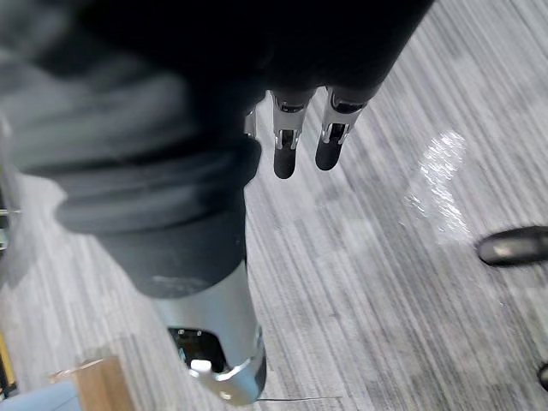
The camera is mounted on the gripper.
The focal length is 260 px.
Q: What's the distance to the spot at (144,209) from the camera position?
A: Approximately 62 millimetres.
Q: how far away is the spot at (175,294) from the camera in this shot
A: The camera is 82 millimetres from the spot at (175,294).
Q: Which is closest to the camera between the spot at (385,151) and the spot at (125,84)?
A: The nearer one is the spot at (125,84).
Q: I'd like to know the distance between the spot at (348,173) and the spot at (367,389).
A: Close to 524 millimetres.
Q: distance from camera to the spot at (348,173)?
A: Maybe 637 millimetres.
